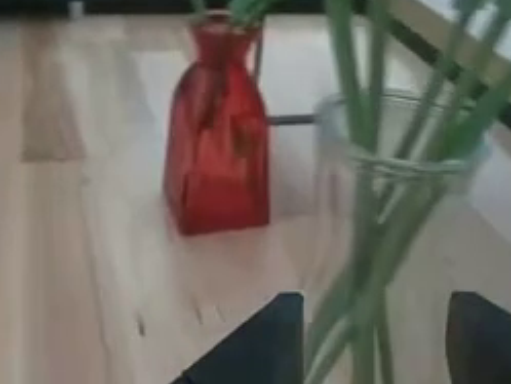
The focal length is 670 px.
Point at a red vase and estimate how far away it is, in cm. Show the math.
Pixel: (218, 155)
Endpoints: (216, 15), (216, 231)
Apparent span = 231 - 15 = 216 px
Actual span ≈ 11.4 cm
Depth = focal length · actual span / apparent span = 670 · 11.4 / 216 = 35.4 cm
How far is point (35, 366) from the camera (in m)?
0.274
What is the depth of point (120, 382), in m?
0.273
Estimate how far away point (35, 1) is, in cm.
61.1
